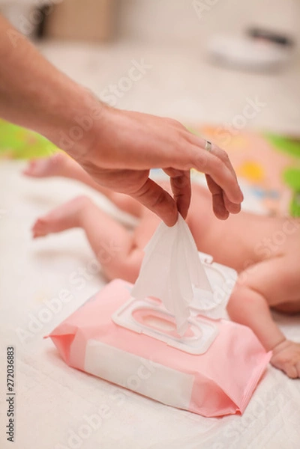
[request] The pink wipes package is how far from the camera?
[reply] 27.5 in
